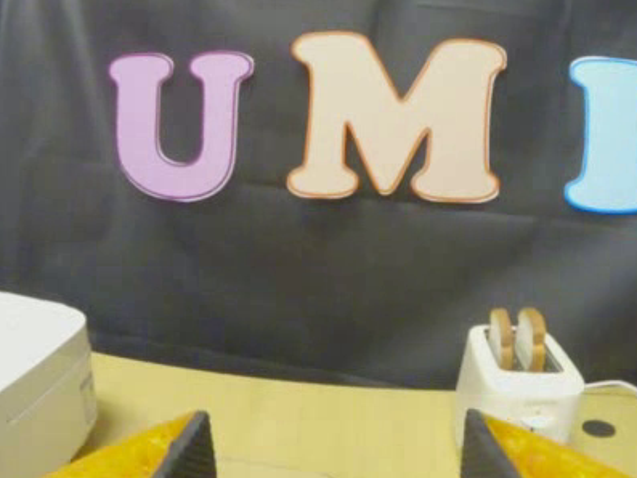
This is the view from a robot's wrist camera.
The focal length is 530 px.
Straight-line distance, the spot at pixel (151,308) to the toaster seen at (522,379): 68.6 cm.
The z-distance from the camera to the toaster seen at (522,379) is 52.7 cm.
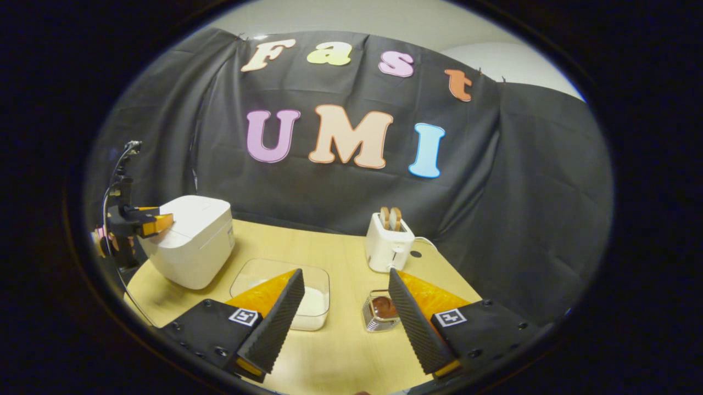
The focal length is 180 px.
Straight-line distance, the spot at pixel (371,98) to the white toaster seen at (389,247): 74.0 cm.
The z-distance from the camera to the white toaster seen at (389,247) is 51.2 cm.
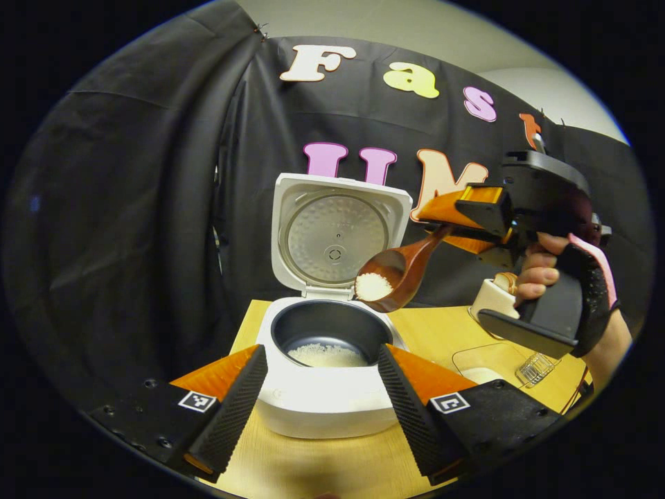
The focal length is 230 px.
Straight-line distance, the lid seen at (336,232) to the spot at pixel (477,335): 58.2 cm.
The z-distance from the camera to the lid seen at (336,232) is 36.0 cm.
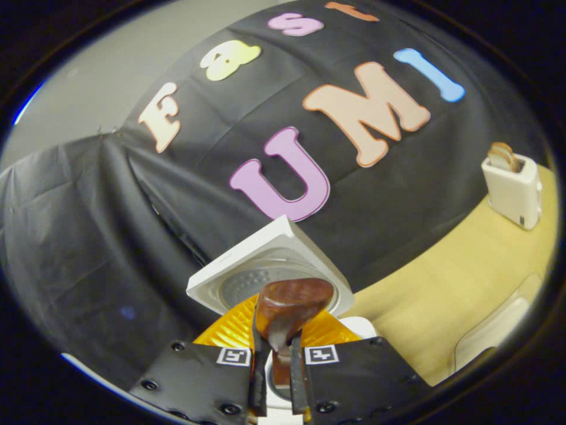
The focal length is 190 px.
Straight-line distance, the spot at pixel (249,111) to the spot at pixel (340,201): 41.9 cm.
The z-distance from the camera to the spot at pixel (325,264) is 20.7 cm.
